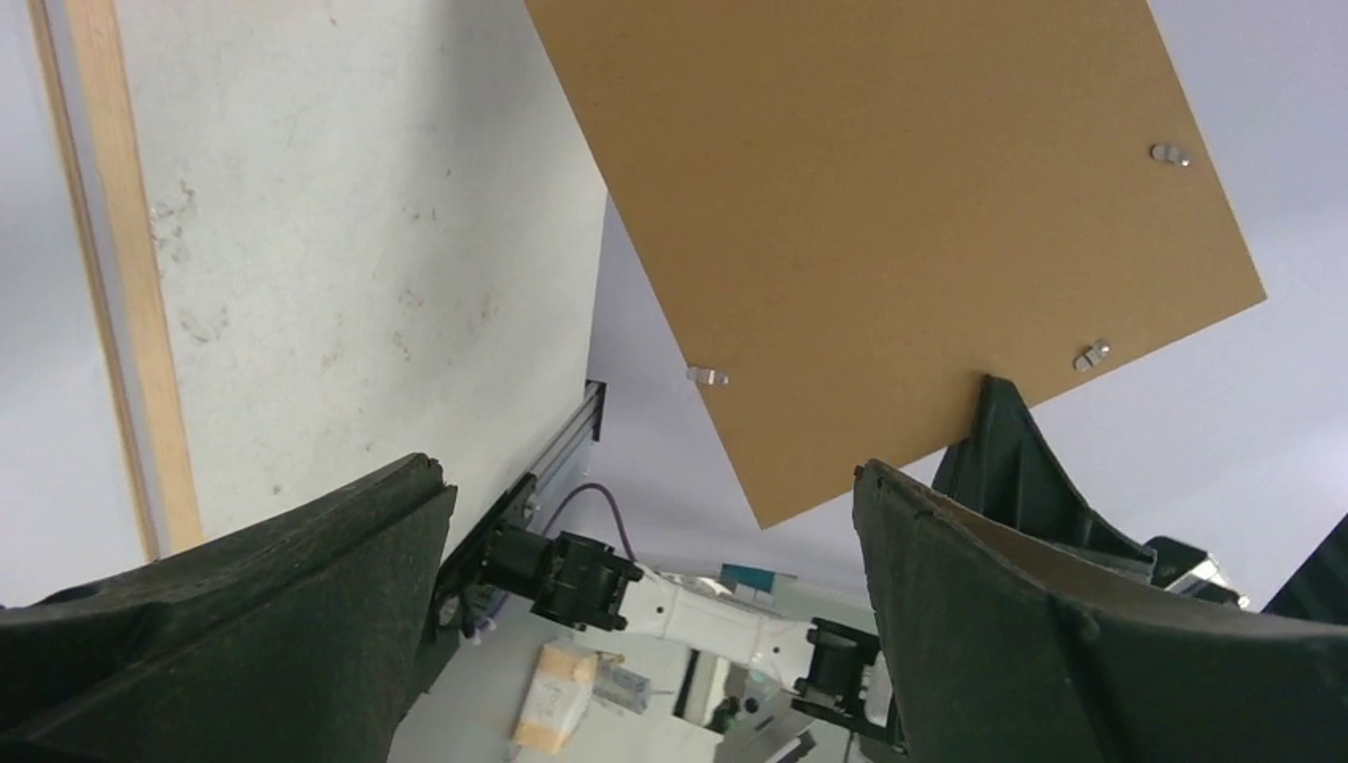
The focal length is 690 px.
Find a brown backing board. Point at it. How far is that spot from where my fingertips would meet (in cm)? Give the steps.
Where the fingertips would meet: pixel (646, 468), depth ≈ 14.9 cm
Brown backing board: pixel (910, 221), depth ≈ 33.8 cm
Forward = object depth - fingertip depth = 33.8 - 14.9 = 18.9 cm
Right of the fingertips ≈ 12.3 cm
Down from the fingertips ≈ -10.0 cm
Distance = sqrt(forward^2 + right^2 + down^2) = sqrt(18.9^2 + 12.3^2 + (-10.0)^2) = 24.7 cm
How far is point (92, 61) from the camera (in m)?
0.224
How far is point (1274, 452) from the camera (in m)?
0.790
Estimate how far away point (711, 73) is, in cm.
32.4
